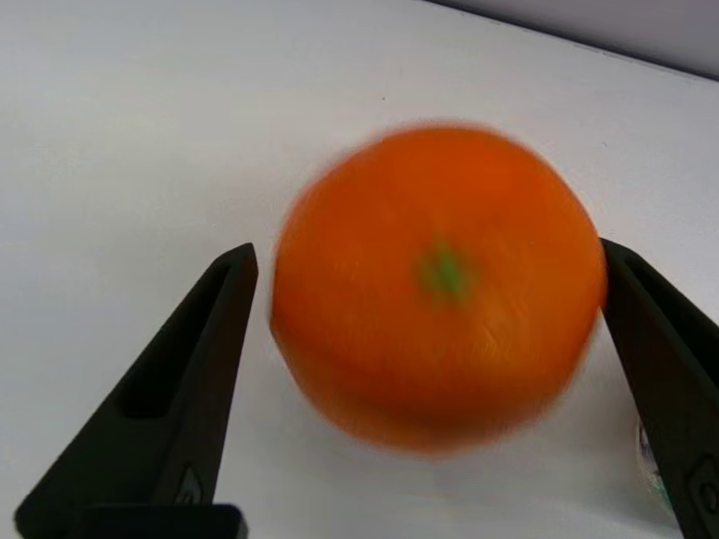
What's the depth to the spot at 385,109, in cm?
about 16.7 cm

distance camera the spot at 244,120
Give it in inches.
about 6.8 in

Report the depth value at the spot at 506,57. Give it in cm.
about 16.4 cm

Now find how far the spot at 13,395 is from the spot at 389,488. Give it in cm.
about 12.9 cm

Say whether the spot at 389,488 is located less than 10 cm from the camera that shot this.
no

